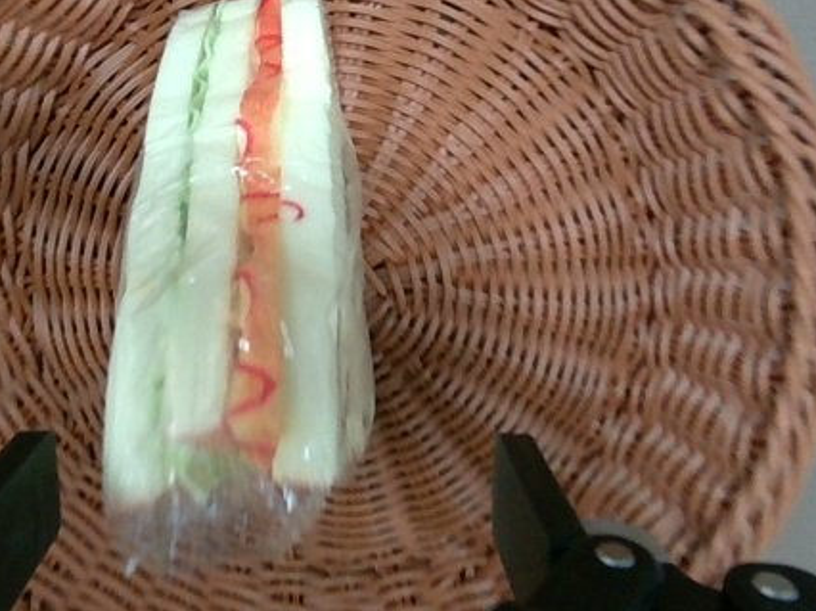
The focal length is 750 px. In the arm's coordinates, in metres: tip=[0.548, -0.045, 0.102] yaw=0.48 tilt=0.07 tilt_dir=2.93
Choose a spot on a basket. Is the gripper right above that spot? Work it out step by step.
Basket: pixel (610, 249)
Where the gripper would land: (281, 445)
Offset right in the picture ~ 0.098 m
Offset up in the picture ~ 0.027 m
Picture right, in the arm's axes = (cos(yaw), sin(yaw)) = (cos(0.48), sin(0.48)) = (0.887, 0.462)
Picture up, in the arm's axes = (-sin(yaw), cos(yaw)) = (-0.462, 0.887)
Move = offset right * picture right + offset up * picture up = 0.098 * (0.887, 0.462) + 0.027 * (-0.462, 0.887) = (0.074, 0.069) m
New position = tip + move = (0.548, -0.045) + (0.074, 0.069) = (0.622, 0.024) m
Distance to move = sqrt(0.074**2 + 0.069**2) = 0.101 m
Lined up (within 0.02 m)? 0.101 >= 0.02, so no
